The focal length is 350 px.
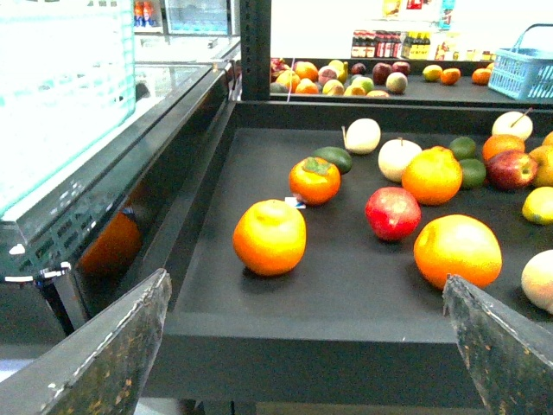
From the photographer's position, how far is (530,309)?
0.39m

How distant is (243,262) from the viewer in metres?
0.43

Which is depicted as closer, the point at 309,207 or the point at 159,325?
the point at 159,325

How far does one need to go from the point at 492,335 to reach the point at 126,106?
0.42 metres

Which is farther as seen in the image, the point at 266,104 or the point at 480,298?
the point at 266,104

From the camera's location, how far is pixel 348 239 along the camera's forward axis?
0.53 metres

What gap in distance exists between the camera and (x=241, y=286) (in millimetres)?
428

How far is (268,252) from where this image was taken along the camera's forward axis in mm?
411

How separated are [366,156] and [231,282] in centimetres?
50.1

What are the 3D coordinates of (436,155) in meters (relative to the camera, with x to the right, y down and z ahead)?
(0.280, -0.097, 0.598)

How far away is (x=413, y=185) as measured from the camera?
60.2 cm

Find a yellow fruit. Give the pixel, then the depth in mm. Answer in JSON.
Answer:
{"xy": [538, 206], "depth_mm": 556}

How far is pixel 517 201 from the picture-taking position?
0.64 metres

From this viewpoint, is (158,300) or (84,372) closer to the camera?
(84,372)

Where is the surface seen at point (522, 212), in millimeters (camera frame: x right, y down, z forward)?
(425, 3, 589)

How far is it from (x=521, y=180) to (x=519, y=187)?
17mm

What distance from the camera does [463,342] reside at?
91 millimetres

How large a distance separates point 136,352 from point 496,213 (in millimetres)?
665
